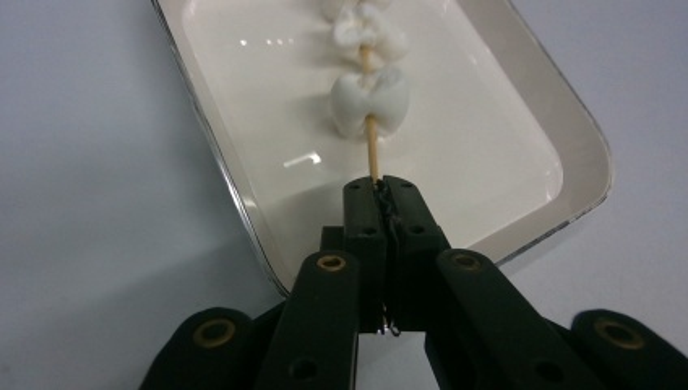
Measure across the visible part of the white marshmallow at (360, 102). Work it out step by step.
True size ≈ 2.4 cm
Edges: (330, 104), (407, 100)
Size in pixels = √((407 - 330)² + (104 - 100)²) = 77 px
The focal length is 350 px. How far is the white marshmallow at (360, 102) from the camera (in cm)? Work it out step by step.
Distance from the camera = focal length × true size / size in pixels = 350 × 2.4 / 77 = 10.9 cm
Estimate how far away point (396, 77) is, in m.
0.10
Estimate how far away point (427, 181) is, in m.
0.14
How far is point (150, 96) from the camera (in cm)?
11.8
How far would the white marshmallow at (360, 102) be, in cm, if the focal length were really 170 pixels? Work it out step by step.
Distance from the camera = focal length × true size / size in pixels = 170 × 2.4 / 77 = 5.3 cm
